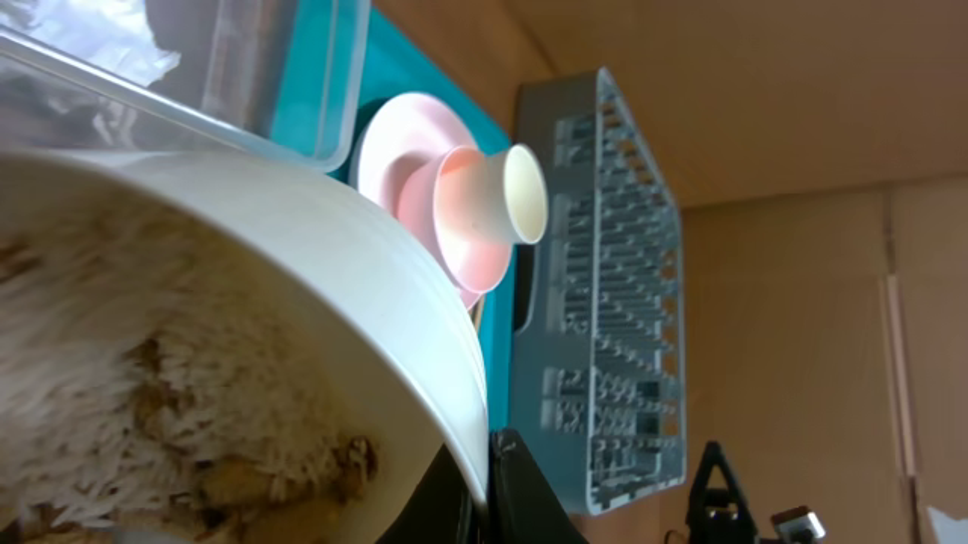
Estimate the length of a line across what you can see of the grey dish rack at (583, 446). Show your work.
Physical size: about 47.2 cm
Opposite edges: (597, 71), (597, 513)
Size in pixels = 513 - 71 = 442 px
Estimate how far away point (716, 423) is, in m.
1.074
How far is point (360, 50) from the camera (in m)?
0.225
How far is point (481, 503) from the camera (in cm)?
7.0
